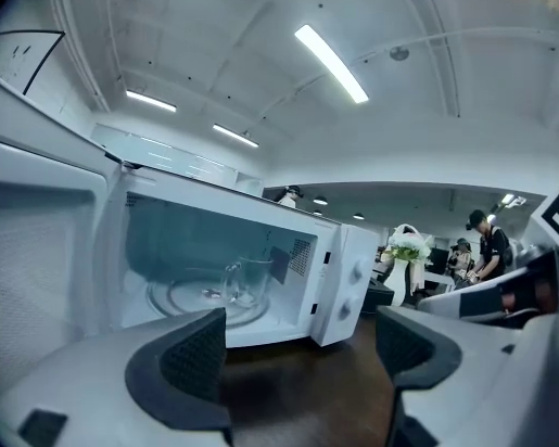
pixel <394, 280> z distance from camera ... 55 centimeters.
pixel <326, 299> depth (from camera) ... 28 centimeters.
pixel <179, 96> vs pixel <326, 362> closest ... Pixel <326, 362>.
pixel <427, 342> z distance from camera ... 3 centimeters.
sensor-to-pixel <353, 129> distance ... 319 centimeters.
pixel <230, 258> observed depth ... 48 centimeters.
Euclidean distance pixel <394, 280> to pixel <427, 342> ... 70 centimeters.
